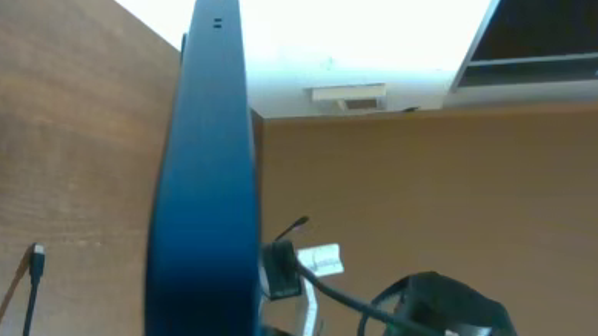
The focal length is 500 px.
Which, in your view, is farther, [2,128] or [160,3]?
[160,3]

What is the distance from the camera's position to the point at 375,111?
3.402ft

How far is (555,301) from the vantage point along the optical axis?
0.946 metres

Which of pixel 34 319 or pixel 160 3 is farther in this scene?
pixel 160 3

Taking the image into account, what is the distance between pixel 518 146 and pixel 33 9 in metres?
0.896

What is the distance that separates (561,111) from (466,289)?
2.646 ft

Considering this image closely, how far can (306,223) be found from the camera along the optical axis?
3.484ft

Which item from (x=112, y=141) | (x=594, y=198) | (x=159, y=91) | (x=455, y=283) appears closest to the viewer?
(x=455, y=283)

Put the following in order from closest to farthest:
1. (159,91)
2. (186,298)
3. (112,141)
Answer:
(186,298) < (112,141) < (159,91)

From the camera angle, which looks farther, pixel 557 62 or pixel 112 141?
pixel 557 62

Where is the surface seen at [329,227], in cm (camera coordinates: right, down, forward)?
(6.0, 12.5, 105.0)

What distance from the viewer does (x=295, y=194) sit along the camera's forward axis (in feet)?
3.538

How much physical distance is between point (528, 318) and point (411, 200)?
0.292 m

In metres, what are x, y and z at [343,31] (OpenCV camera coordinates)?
(0.050, -0.162, 0.621)

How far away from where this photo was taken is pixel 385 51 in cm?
69.8

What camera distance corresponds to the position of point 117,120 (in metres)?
0.502

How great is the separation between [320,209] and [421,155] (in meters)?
0.227

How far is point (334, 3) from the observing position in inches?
21.43

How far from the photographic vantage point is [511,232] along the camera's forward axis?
983 millimetres

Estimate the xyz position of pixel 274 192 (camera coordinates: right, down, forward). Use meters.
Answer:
(-0.057, 0.054, 1.089)

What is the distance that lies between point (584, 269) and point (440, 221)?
0.818ft

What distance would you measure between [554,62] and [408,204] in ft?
1.127

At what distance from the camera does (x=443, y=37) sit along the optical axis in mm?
655
